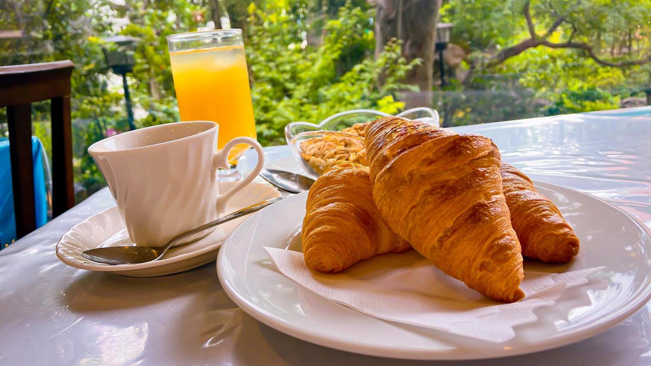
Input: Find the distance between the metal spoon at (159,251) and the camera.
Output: 40.6 cm
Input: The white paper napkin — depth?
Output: 32.0 cm
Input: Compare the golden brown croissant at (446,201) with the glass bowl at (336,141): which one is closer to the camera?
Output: the golden brown croissant
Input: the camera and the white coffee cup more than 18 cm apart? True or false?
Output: true
